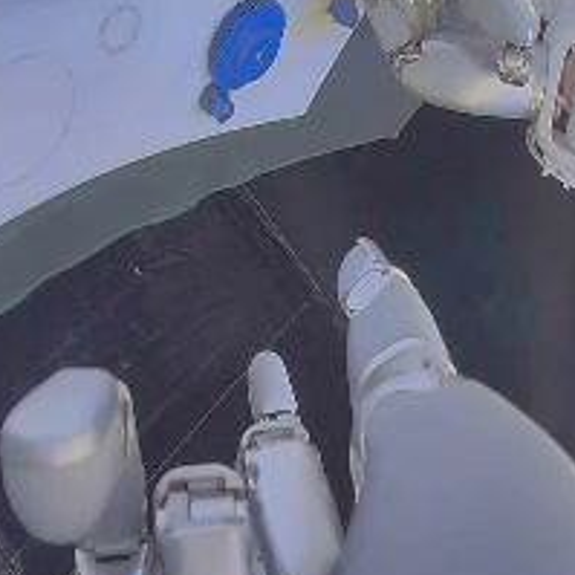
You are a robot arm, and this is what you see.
- Relative to the spot at (351, 21), how far back does the spot at (255, 125) sit? Measure in inches. Number only.
= 3.2
- Give me the range from the camera to the spot at (281, 137). Measure in inches. Number only.
= 17.9
- is the spot at (221, 249) further away than 55 inches from cam
Yes or no?
= no
- Where along the depth axis is the spot at (163, 460), counting from the camera? Measure in inches. Number only.
= 28.3
- what is distance of the spot at (85, 247) to the camera
Measure in inches. Number only.
= 12.0
